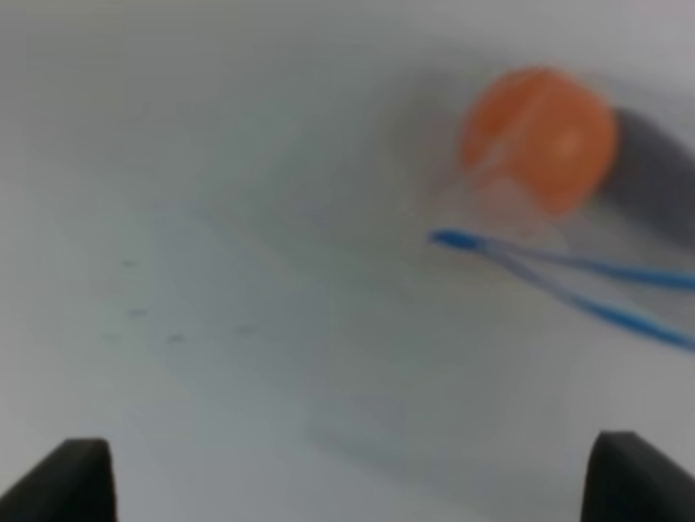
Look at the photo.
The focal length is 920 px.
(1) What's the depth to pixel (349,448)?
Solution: Its depth is about 45.0 cm.
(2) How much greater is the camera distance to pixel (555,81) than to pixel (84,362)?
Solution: My estimate is 7.4 cm.
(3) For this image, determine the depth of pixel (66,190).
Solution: 49.8 cm or so.
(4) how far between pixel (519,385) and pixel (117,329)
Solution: About 20.6 cm.
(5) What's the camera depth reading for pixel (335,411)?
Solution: About 45.8 cm from the camera.
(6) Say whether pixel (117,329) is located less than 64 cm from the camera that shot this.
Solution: Yes
